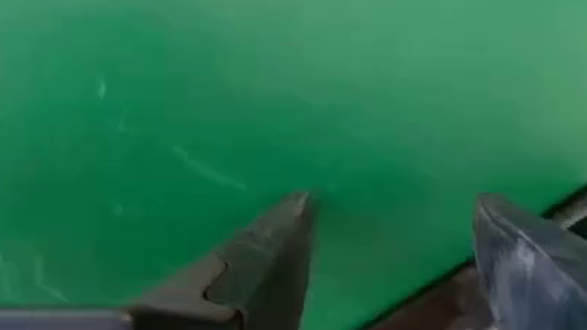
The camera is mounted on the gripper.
How far back from the lens is the surface at (213, 258)?
A. 7.4 cm
B. 21.5 cm
C. 12.6 cm
D. 4.4 cm
Answer: A
Depth to the surface at (382, 0), please.
A. 28.1 cm
B. 16.8 cm
C. 47.0 cm
D. 10.1 cm
Answer: D
How far is the surface at (519, 35) from the surface at (263, 99)?
A. 7.0 cm
B. 11.4 cm
C. 4.3 cm
D. 2.7 cm
Answer: A
how far away is the surface at (187, 89) from the camera in this shot
A. 29.9 cm
B. 9.4 cm
C. 16.7 cm
Answer: B
